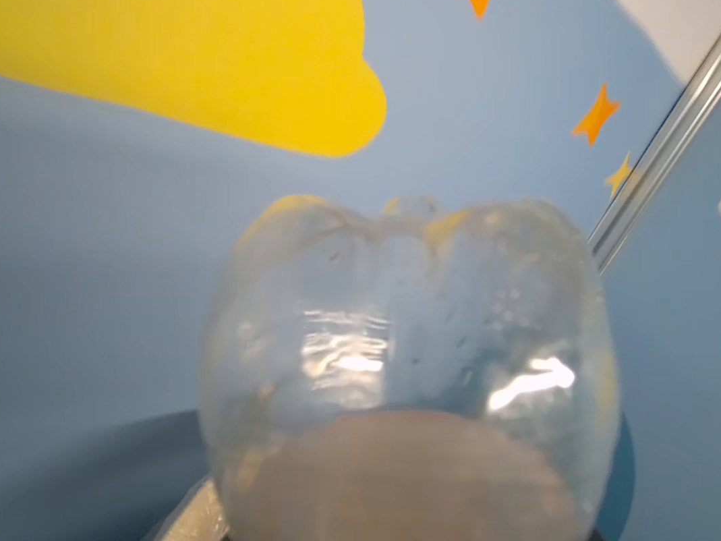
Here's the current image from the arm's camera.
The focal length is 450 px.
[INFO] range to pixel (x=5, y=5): 7 inches
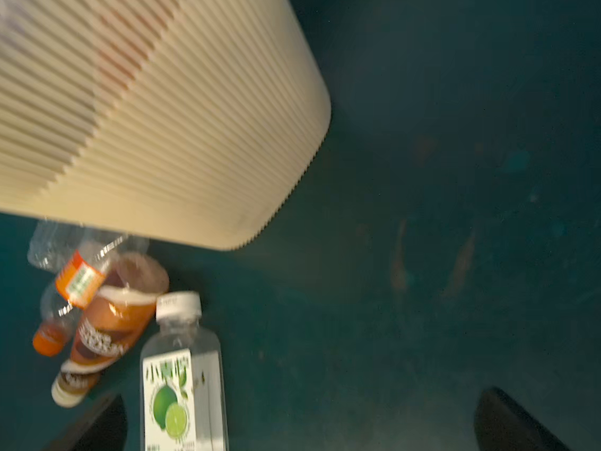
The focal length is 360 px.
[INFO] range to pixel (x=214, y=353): 13 inches
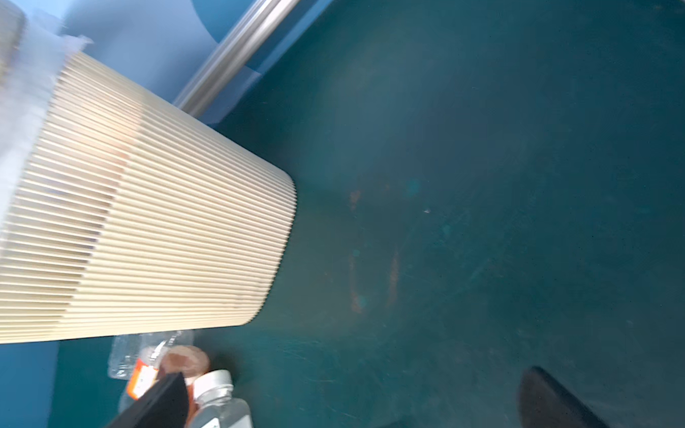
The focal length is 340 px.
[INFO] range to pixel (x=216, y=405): 15 inches
